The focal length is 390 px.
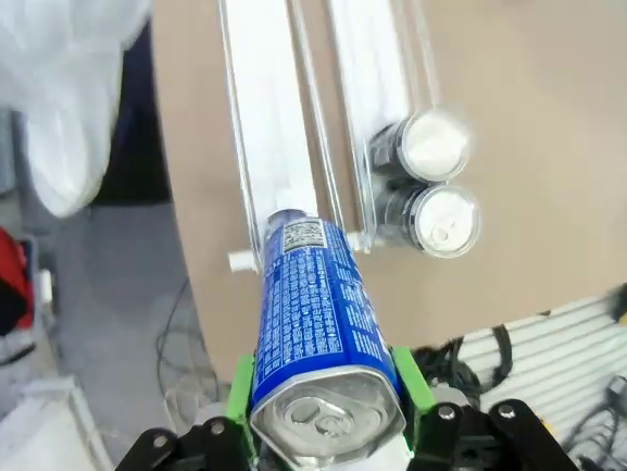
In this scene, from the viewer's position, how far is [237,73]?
391 mm

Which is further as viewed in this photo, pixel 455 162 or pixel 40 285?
pixel 40 285

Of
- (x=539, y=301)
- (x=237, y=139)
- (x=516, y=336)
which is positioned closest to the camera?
(x=237, y=139)

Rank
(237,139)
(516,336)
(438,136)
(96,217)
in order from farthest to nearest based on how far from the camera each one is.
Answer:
1. (96,217)
2. (516,336)
3. (237,139)
4. (438,136)

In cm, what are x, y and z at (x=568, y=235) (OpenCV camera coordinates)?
(34.0, -0.3, 45.0)

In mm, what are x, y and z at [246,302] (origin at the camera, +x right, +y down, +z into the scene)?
(-74, 74, 425)

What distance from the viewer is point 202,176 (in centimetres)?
40.6

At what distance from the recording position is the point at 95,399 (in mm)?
1320

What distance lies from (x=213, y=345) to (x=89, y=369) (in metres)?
1.232

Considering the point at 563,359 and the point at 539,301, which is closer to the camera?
the point at 539,301

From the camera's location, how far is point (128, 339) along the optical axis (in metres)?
1.316

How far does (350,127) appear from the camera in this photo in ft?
1.343

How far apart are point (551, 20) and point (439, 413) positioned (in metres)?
0.553

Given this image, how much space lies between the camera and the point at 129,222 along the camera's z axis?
4.226 feet

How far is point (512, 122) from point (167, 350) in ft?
4.303

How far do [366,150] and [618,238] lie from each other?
1.332 ft

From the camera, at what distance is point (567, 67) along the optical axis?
16.71 inches

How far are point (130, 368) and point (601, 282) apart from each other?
4.814 ft

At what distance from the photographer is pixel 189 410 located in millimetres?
1350

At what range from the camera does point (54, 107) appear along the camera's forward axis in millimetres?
731

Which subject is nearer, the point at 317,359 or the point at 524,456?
the point at 524,456

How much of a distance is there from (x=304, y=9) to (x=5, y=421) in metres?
1.705

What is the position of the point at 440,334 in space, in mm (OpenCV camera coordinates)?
(153, 118, 449)
